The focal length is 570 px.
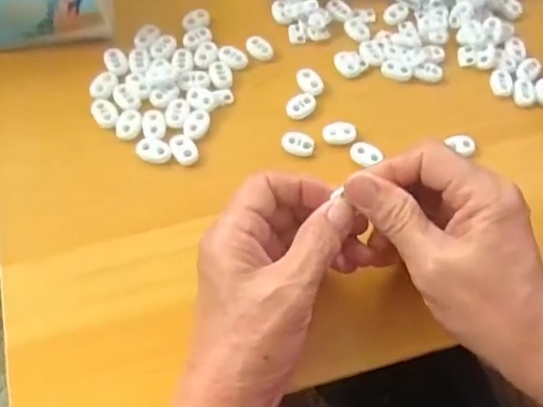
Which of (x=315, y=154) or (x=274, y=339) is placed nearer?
(x=274, y=339)

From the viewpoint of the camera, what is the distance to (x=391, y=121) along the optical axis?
1.305 feet

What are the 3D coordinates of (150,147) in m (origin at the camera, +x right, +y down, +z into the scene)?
(-0.078, -0.036, 0.370)

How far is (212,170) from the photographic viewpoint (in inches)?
14.65

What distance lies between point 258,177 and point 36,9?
0.205 metres

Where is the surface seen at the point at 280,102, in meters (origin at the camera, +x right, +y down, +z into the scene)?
(0.007, -0.070, 0.398)

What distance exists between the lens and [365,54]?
420 millimetres

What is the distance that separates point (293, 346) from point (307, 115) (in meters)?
0.182

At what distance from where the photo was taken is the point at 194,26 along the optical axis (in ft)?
1.372

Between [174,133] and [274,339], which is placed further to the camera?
[174,133]

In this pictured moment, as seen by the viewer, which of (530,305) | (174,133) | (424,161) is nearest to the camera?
(530,305)

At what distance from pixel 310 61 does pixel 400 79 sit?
0.067 metres

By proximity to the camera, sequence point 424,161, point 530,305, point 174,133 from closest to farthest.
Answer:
point 530,305
point 424,161
point 174,133

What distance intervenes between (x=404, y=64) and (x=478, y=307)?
0.213 m

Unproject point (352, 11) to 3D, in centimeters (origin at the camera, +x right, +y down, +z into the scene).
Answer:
(6.2, -14.7, 43.8)

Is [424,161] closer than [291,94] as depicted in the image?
Yes

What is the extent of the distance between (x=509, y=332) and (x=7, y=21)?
13.95 inches

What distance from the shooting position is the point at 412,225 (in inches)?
10.95

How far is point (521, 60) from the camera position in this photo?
423mm

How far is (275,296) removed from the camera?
0.260 metres

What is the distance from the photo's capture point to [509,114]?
0.405 meters

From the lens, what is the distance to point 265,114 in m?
0.394

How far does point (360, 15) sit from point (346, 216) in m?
0.210
